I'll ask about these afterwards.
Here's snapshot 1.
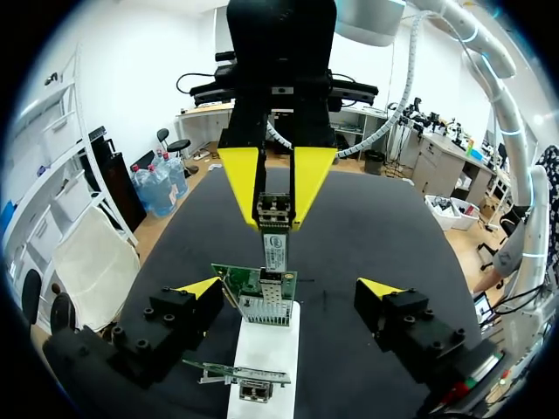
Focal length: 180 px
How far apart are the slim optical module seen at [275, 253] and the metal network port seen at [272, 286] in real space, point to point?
3.3 centimeters
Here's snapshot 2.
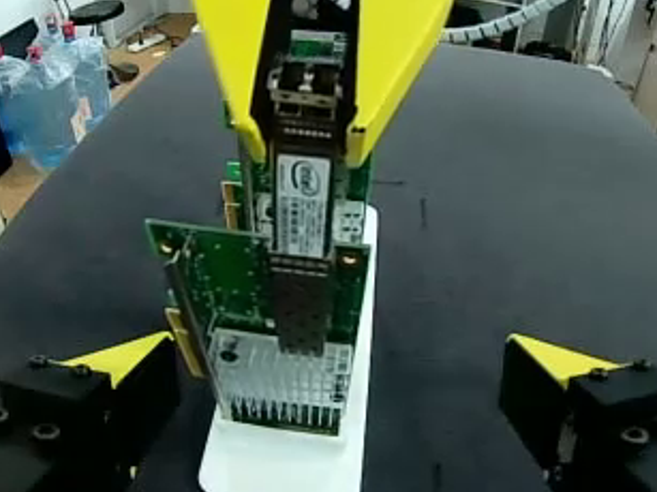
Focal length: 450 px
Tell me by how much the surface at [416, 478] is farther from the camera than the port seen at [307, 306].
9.0 centimeters
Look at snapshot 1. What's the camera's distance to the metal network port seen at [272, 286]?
12.7 centimeters
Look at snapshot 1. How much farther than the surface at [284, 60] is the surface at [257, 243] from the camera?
24.5 centimeters
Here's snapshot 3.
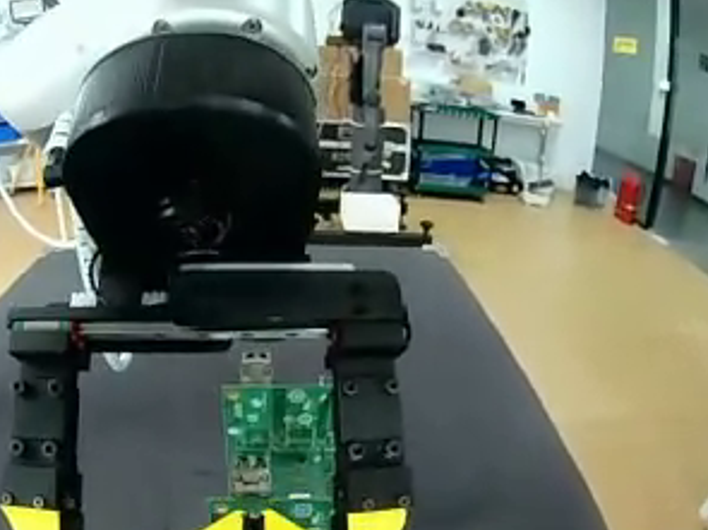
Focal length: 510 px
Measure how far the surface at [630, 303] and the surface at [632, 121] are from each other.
247.2 centimeters
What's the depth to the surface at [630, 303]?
256.2 centimeters
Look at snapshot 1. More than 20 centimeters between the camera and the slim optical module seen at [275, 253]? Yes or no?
No
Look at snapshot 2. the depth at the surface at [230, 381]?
17.1 centimeters
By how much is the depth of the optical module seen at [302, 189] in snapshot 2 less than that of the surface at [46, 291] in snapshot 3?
53.1 centimeters
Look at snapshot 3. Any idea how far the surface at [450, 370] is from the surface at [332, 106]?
338.7 centimeters
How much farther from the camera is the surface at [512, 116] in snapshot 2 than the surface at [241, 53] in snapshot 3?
37.1 centimeters
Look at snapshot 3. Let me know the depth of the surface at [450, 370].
52.8 centimeters
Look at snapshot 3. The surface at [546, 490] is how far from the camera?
37.2 centimeters
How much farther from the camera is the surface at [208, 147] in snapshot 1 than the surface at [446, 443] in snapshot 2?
255.5 centimeters
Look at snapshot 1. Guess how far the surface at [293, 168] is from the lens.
11.1 centimeters
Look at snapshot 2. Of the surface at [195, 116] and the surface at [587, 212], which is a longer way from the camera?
The surface at [195, 116]
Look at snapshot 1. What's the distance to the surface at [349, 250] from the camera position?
32.8 centimeters
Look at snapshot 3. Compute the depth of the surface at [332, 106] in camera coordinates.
365.0 centimeters
